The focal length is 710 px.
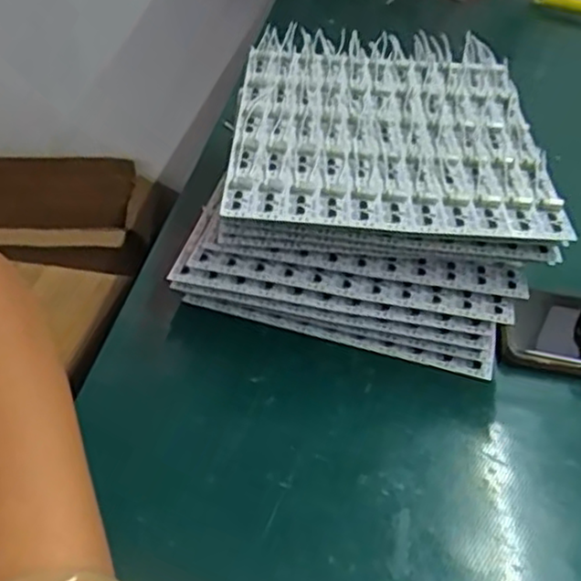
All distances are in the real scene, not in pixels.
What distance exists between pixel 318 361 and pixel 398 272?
73 mm

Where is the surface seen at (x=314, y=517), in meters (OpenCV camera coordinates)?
(0.012, 0.110, 0.339)

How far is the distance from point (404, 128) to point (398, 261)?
103 mm

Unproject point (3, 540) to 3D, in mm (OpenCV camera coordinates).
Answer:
(-103, 89, 246)

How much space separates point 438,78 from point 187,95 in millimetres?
970

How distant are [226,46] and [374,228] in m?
1.006

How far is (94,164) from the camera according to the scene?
160.8 cm

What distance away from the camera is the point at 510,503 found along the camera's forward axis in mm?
352

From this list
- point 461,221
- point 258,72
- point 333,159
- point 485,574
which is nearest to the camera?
point 485,574

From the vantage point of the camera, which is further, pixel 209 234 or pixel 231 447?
pixel 209 234

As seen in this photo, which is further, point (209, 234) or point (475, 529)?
point (209, 234)

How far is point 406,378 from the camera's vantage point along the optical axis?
0.425 meters

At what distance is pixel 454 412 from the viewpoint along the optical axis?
0.404 metres

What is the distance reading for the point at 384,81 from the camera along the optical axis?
1.781 ft

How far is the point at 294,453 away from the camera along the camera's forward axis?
367mm

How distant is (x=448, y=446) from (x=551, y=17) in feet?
2.398

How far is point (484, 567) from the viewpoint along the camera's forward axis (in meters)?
0.323

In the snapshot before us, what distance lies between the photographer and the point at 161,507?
335 mm

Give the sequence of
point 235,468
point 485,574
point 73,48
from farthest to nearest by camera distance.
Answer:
point 73,48, point 235,468, point 485,574

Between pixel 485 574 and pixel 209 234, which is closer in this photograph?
pixel 485 574

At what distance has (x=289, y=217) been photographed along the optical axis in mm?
403

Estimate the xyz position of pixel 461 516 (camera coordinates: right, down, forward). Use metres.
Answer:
(0.084, 0.110, 0.343)

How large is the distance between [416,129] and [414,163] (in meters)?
0.044
